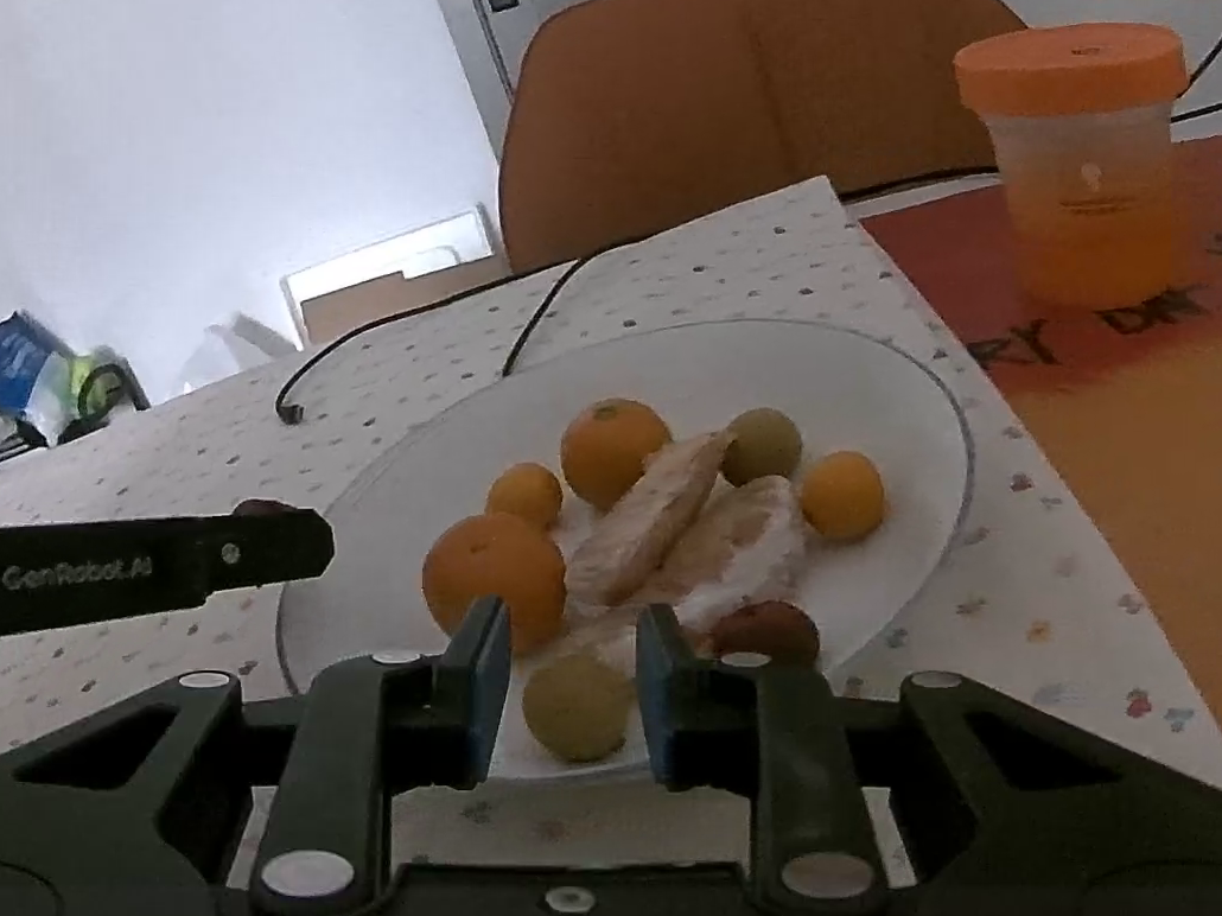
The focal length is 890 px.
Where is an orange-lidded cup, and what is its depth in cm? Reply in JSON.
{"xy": [1075, 102], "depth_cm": 28.3}
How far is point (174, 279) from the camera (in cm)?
187.1
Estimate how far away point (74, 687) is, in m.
0.33
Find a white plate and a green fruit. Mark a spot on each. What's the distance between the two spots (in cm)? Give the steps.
White plate: pixel (851, 392), depth ≈ 28.0 cm
Green fruit: pixel (765, 445), depth ≈ 28.1 cm
Gap across the image ≈ 3.4 cm
Depth gap = 28.1 − 28.0 = 0.1 cm
Straight-line distance = √(gap across the image² + depth gap²) = √(3.4² + 0.1²) = 3.4 cm
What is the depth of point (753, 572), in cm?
23.1
